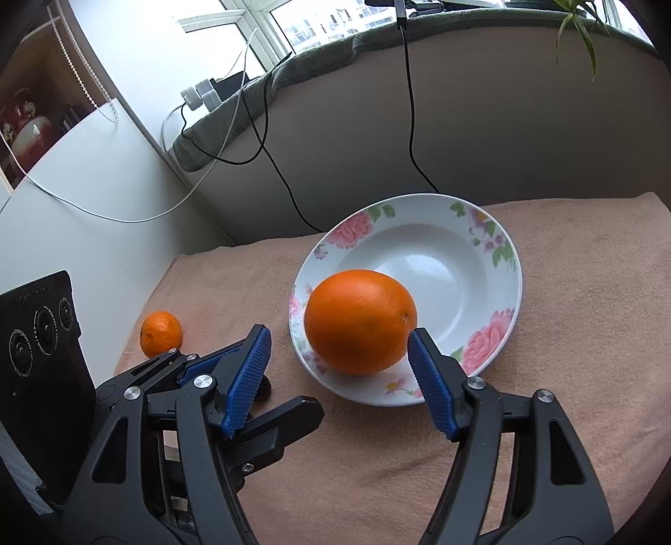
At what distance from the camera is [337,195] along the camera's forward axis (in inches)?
16.72

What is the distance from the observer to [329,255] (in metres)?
0.235

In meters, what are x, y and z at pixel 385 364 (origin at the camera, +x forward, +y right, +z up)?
(0.138, 0.027, -0.057)

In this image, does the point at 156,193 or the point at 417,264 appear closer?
the point at 417,264

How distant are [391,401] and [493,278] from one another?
10.6 cm

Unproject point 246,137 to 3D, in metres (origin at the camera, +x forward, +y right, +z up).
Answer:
(0.372, -0.149, 0.210)

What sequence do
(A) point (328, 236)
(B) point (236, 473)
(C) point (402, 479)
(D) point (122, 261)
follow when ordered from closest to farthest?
1. (B) point (236, 473)
2. (C) point (402, 479)
3. (A) point (328, 236)
4. (D) point (122, 261)

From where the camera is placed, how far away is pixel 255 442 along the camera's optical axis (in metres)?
0.074

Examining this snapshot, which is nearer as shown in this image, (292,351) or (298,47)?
(292,351)

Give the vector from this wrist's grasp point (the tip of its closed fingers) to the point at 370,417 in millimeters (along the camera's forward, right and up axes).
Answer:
(25, 22, -69)

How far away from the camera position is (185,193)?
1.684 ft

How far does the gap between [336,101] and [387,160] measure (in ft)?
0.372

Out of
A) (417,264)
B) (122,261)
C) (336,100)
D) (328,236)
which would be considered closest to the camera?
(417,264)

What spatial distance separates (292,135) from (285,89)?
0.075 meters

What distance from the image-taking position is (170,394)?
6.8cm

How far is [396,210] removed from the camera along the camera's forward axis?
234mm

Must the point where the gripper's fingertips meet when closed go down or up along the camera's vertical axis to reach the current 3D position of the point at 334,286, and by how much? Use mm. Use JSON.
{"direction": "up", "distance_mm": 24}

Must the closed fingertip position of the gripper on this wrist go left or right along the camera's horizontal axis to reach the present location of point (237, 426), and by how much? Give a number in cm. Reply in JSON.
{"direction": "left", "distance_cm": 3.3}

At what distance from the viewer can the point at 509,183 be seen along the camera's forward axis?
12.43 inches

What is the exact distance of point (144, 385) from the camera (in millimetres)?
106

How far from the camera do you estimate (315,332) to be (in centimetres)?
14.1

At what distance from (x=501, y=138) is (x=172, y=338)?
1.700 feet

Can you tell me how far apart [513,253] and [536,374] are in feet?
0.273

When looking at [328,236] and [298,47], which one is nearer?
[328,236]

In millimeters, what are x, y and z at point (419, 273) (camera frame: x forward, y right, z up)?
(207, 68, -8)

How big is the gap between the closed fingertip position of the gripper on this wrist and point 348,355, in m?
0.014

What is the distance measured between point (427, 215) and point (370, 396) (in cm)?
15.7
